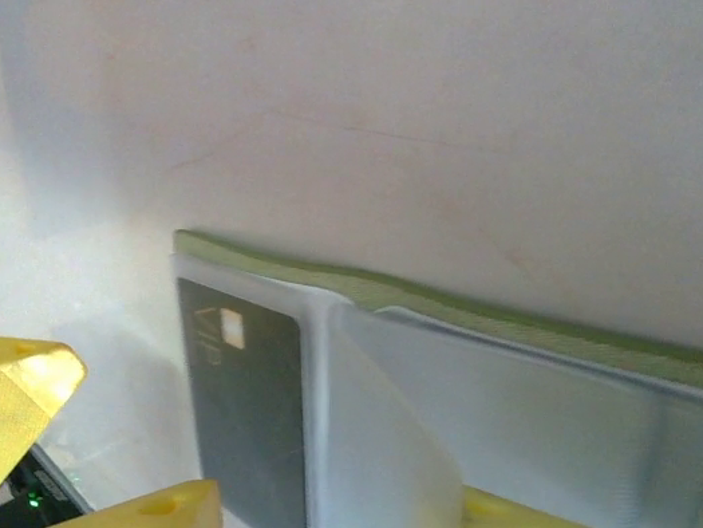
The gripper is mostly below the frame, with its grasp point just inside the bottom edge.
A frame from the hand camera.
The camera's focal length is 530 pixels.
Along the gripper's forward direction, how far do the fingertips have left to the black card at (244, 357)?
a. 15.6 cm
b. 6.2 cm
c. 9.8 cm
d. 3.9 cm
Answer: b
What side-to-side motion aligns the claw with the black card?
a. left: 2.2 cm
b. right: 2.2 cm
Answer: a
